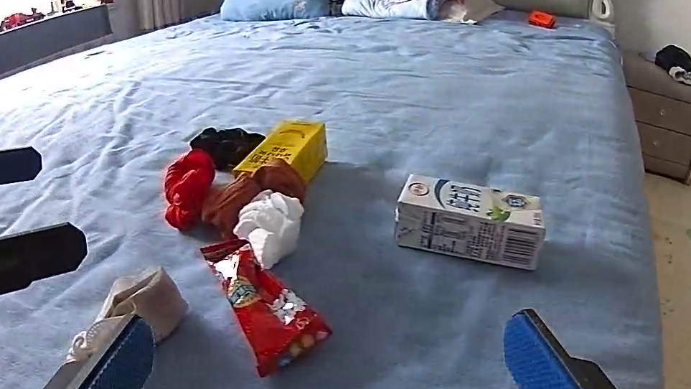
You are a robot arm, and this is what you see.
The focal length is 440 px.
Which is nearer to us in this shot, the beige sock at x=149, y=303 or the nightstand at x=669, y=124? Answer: The beige sock
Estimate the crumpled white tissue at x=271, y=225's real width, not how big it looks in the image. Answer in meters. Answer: 0.044 m
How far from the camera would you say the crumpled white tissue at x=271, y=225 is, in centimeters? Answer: 29.8 cm
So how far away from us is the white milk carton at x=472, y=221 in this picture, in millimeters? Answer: 297 mm
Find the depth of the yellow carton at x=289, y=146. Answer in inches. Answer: 16.4 in
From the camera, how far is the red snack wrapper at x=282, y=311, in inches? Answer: 9.8 in
